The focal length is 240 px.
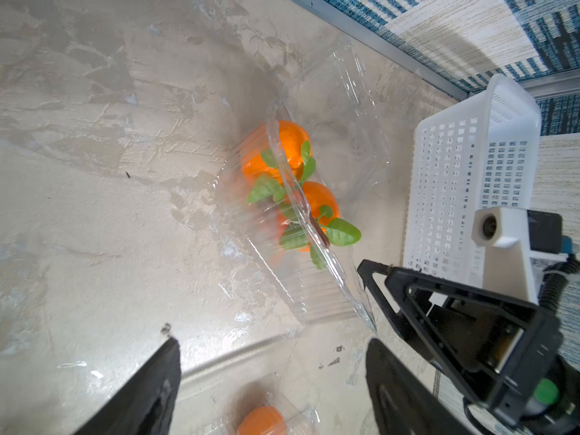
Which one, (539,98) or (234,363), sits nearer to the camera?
(234,363)

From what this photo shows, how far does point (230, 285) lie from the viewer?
0.802 feet

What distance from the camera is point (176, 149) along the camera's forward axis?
0.20 m

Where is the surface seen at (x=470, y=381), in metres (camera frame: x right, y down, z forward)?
(0.115, 0.098, 0.167)

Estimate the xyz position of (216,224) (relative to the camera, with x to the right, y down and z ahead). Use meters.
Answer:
(-0.070, 0.006, 0.227)

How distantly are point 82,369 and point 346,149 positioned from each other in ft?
1.10

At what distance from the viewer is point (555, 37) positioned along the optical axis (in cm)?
37.6

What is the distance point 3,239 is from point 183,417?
0.21 meters

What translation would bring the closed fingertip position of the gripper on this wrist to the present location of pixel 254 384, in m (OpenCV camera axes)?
(-0.036, 0.130, 0.184)

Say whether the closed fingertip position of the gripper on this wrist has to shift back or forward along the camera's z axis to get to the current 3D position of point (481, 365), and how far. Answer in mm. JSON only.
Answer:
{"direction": "forward", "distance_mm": 67}

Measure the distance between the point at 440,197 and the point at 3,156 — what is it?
465 mm

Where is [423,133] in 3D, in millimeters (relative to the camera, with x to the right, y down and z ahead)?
(212, -126, 399)

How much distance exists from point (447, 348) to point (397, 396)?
0.12 meters

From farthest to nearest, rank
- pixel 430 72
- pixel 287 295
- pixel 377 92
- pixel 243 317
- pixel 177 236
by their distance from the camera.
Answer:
pixel 430 72, pixel 377 92, pixel 287 295, pixel 243 317, pixel 177 236

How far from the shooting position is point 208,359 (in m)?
0.24

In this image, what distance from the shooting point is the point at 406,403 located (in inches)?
2.95

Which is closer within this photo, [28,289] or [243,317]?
[28,289]

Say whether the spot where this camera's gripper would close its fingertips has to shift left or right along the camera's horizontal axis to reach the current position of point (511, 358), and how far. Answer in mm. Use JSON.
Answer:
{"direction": "right", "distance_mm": 138}

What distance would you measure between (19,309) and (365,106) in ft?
1.29

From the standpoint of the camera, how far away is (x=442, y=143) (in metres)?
0.37

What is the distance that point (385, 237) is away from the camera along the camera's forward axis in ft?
1.31

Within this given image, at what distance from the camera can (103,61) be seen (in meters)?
0.16

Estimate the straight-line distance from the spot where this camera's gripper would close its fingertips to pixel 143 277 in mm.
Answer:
152

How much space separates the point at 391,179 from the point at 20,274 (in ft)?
1.40

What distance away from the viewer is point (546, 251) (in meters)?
0.20

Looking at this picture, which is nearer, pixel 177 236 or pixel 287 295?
pixel 177 236

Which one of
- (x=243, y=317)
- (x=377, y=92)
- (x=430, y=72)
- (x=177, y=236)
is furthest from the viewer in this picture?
(x=430, y=72)
